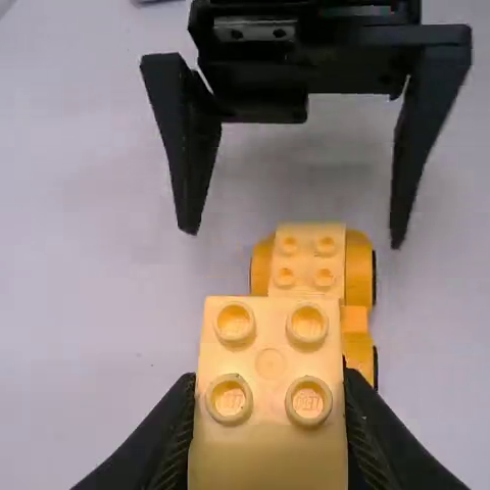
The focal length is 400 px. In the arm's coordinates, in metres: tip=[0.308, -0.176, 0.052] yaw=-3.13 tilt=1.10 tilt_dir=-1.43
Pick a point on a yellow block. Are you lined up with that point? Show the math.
Yellow block: at (270, 409)
Where the gripper would land, going straight down: (270, 393)
Offset right in the image ≈ 0.002 m
Offset up in the image ≈ -0.006 m
Image right, in the arm's axes = (cos(yaw), sin(yaw)) = (cos(-3.13), sin(-3.13)) = (-1.000, -0.012)
Image up, in the arm's axes = (-sin(yaw), cos(yaw)) = (0.012, -1.000)
Move = offset right × image right + offset up × image up = 0.002 × (-1.000, -0.012) + (-0.006) × (0.012, -1.000) = (-0.002, 0.006) m
Goal = tip + move = (0.308, -0.176) + (-0.002, 0.006) = (0.306, -0.170) m
Length of the move = √((-0.002)² + 0.006²) = 0.006 m
Lined up (within 0.02 m)? 0.006 < 0.02, so yes
